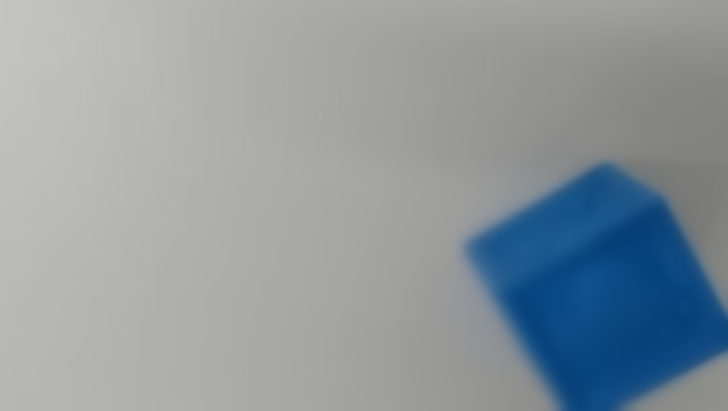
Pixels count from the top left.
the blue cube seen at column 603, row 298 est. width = 2.1 inches.
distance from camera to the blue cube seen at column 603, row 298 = 11.9 inches.
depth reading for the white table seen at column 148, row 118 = 13.3 inches.
